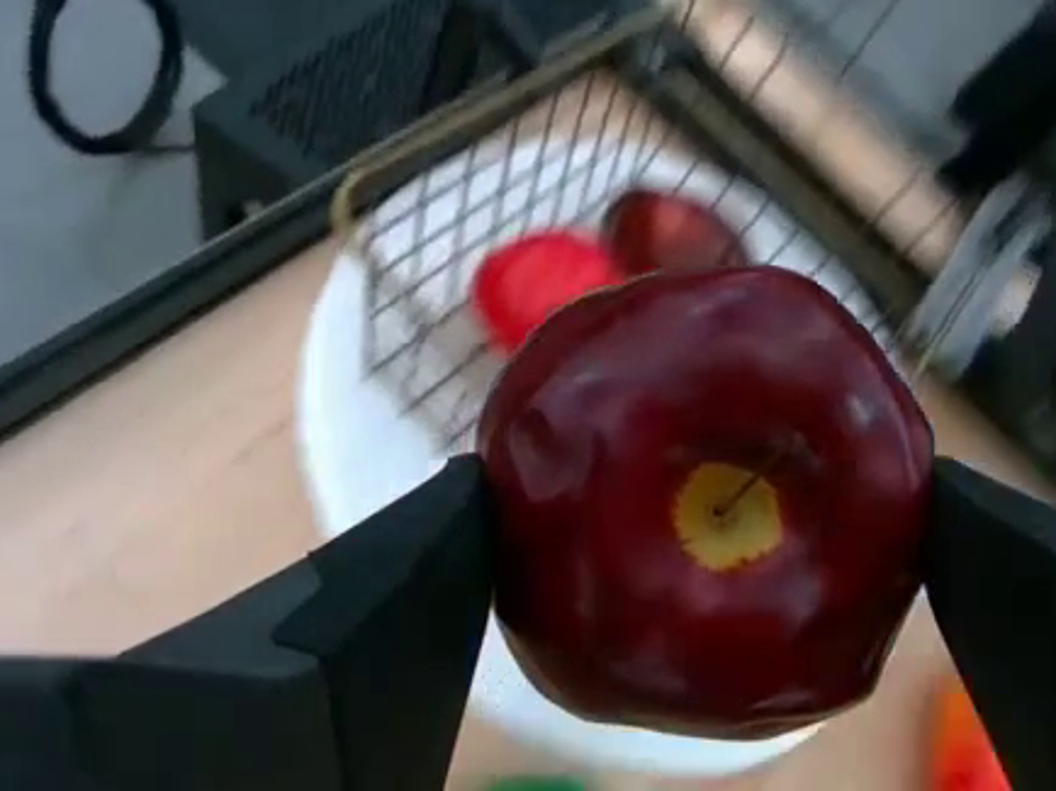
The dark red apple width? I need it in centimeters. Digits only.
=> 5.2
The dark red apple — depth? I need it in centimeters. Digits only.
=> 9.2
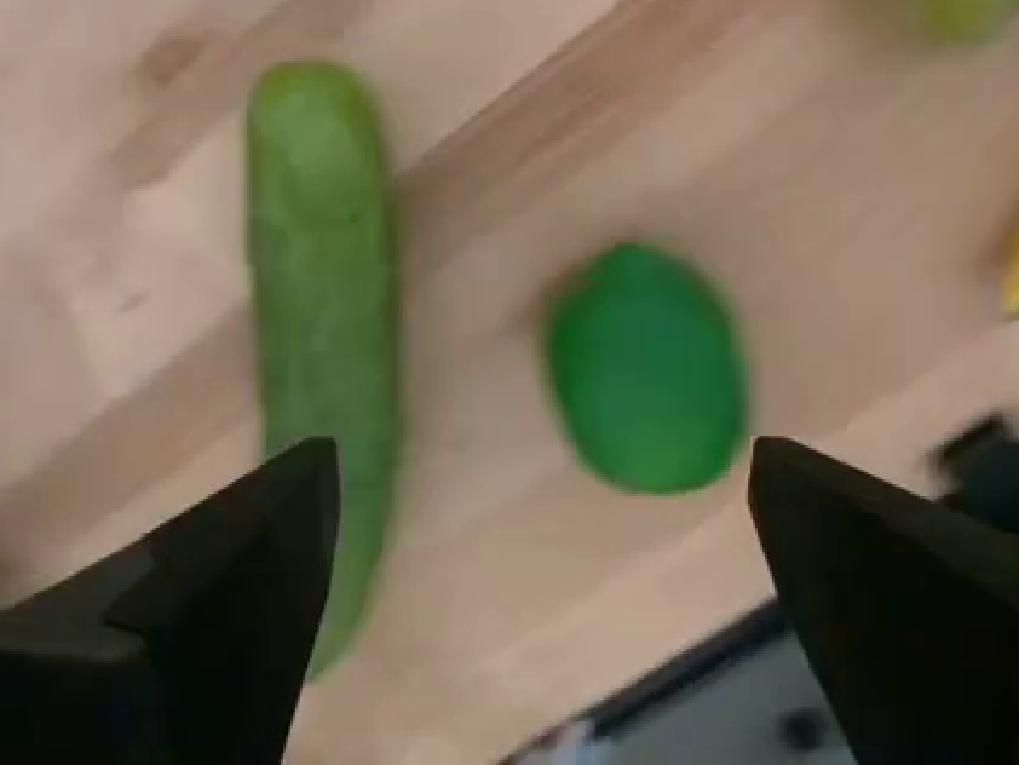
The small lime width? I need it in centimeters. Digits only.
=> 4.5
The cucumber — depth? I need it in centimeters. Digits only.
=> 16.9
